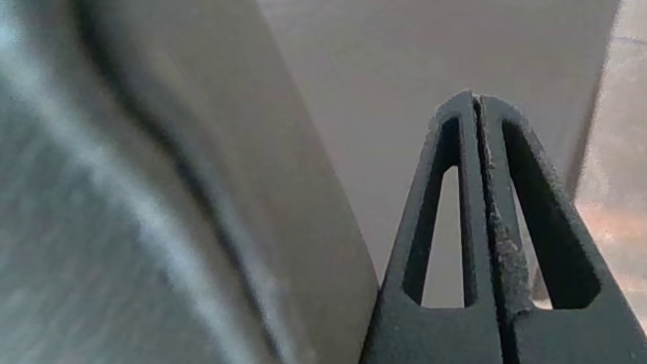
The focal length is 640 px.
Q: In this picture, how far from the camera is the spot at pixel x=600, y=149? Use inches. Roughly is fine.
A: 35
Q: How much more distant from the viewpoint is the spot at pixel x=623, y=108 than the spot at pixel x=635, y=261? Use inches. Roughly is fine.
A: 6
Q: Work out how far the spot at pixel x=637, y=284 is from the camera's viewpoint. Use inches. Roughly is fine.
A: 30
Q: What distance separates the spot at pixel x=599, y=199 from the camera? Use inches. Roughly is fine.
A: 33
